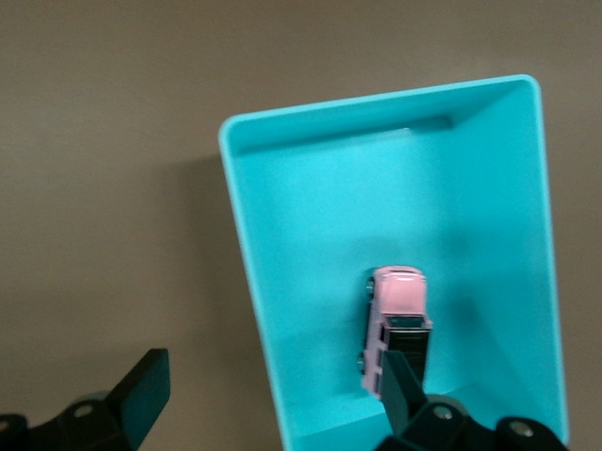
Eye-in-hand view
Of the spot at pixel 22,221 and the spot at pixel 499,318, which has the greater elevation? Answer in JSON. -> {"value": "spot at pixel 499,318"}
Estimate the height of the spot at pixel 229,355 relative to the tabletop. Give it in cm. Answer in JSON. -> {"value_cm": 0.0}
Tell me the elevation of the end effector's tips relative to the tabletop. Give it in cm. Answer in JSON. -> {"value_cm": 16.6}
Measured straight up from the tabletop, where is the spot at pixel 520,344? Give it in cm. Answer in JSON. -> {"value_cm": 5.1}
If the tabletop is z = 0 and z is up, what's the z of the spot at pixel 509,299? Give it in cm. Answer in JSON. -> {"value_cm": 4.2}
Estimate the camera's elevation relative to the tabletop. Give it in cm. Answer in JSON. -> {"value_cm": 32.6}
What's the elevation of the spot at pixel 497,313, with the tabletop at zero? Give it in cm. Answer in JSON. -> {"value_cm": 2.8}
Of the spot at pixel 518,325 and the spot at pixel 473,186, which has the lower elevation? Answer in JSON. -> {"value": "spot at pixel 473,186"}
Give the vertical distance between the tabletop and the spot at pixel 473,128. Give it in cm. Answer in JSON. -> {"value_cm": 2.8}
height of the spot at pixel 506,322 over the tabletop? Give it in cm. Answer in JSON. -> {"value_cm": 3.8}
